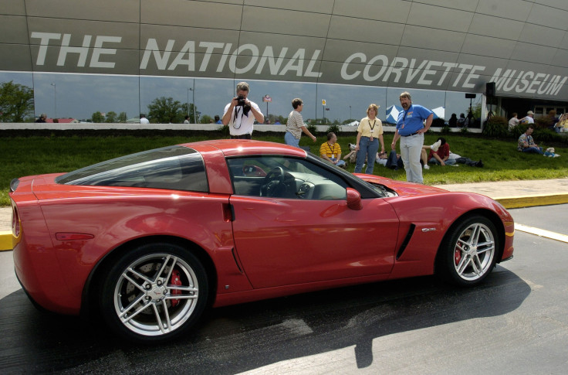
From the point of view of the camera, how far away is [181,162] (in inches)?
124

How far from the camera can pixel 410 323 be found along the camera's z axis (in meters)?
3.17

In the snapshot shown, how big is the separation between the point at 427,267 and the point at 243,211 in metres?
1.62

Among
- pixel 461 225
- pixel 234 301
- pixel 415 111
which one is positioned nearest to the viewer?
pixel 234 301

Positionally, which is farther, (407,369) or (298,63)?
(298,63)

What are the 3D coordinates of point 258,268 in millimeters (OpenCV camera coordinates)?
(-172, 539, 3021)

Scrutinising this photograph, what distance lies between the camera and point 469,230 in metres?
3.79

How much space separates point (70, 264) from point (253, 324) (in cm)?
125

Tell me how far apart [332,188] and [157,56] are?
13733 millimetres

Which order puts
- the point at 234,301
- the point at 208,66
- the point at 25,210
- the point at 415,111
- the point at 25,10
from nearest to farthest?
the point at 25,210 → the point at 234,301 → the point at 415,111 → the point at 25,10 → the point at 208,66

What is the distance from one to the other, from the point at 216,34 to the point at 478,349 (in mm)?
14867

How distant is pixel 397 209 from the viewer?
347 cm

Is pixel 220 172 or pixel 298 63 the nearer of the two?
pixel 220 172

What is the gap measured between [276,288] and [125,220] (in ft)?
3.65

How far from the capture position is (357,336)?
9.74 ft

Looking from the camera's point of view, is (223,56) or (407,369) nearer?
(407,369)

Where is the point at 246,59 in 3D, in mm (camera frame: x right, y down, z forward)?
(-1366, -4647, 16578)

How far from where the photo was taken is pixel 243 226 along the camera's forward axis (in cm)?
295

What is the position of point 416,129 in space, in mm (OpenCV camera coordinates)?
(2262, -989, 7766)

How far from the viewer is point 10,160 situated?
10.1 m

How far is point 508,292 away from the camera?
374 centimetres

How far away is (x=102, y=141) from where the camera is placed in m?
12.8

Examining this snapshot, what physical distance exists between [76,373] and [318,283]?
161 cm
